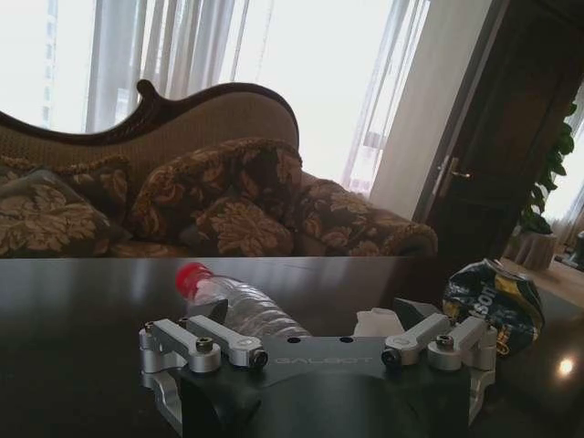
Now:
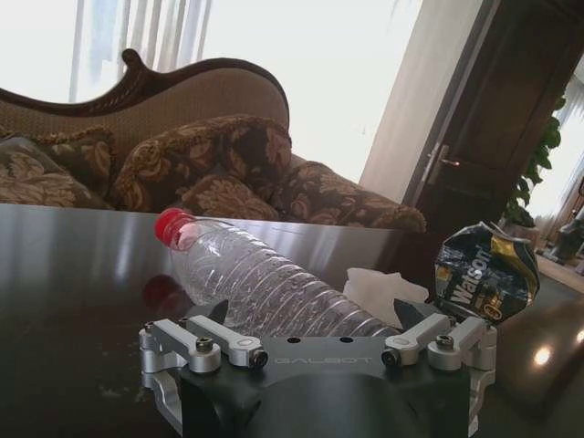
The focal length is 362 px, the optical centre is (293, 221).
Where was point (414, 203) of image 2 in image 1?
[426, 215]
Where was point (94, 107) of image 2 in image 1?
[111, 136]
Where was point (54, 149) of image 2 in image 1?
[75, 179]
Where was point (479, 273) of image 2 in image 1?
[485, 308]
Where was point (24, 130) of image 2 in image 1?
[46, 162]
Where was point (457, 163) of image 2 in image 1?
[468, 175]
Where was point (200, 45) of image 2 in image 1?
[210, 69]
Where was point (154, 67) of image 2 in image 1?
[167, 95]
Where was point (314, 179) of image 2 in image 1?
[325, 198]
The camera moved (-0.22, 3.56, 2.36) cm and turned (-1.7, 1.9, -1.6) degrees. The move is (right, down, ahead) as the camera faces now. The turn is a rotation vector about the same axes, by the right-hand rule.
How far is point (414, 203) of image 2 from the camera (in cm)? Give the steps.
Match in image 1: (426, 215)
Lens distortion: small
Corrected for the turn = (426, 215) rotated by (1.7, -1.9, 1.6) degrees = (413, 208)
Parallax in y = 208 - 203 = 5 px, too small to triangulate
Depth by eye: about 213.2 cm
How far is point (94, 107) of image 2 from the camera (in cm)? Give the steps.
Match in image 1: (111, 136)
Lens distortion: small
Corrected for the turn = (111, 136) rotated by (1.7, -1.9, 1.6) degrees = (97, 118)
Parallax in y = 118 - 107 = 11 px
Pixels from centre = 118 - 221 = -103 px
Depth = (focal length * move down - pixels from centre * move ahead) / parallax = (362 * 3.56 - (-103) * 2.36) / 11 = (1288.72 - (-243.08)) / 11 = 1531.8 / 11 = 139.3 cm
